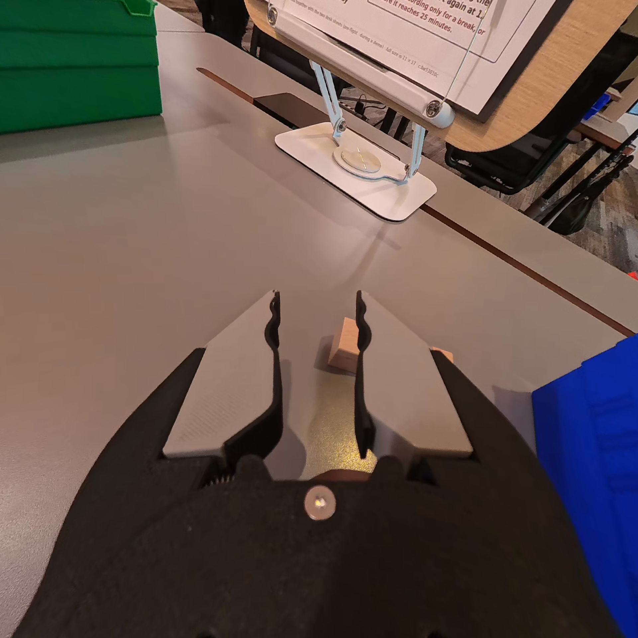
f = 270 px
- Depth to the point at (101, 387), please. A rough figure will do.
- 17 cm.
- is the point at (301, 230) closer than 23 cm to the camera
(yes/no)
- No.
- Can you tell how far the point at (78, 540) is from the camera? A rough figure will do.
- 5 cm.
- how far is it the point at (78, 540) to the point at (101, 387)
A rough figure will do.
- 15 cm.
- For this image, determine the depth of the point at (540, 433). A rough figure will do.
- 22 cm.
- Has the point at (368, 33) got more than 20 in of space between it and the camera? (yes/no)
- No.
